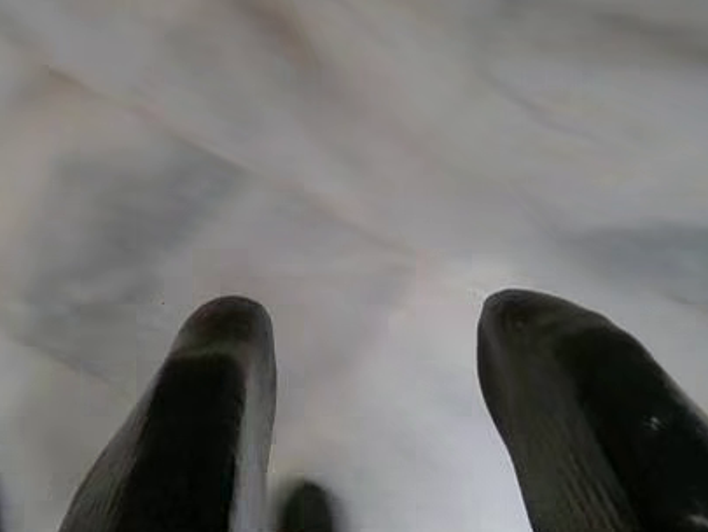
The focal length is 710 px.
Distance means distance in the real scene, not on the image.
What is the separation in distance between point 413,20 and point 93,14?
35.6cm

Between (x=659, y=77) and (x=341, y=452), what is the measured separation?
1.729 feet

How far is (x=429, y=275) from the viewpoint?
2.186 ft

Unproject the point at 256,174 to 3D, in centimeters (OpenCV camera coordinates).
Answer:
(-9.9, -9.2, 70.6)

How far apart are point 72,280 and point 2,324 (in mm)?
80

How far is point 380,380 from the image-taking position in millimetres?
640

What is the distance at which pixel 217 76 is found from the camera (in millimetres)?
747

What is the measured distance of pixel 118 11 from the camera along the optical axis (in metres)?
0.769

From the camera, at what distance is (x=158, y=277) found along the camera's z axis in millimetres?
673

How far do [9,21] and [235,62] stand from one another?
269 mm

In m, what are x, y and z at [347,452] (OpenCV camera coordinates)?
(-0.007, 0.165, 0.623)

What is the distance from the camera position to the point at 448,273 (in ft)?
2.187

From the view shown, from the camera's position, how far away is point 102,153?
729 mm

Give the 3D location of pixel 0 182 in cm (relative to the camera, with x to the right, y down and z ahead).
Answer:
(-37.8, -8.9, 72.7)

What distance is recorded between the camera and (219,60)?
2.466 ft

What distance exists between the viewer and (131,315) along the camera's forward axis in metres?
0.662
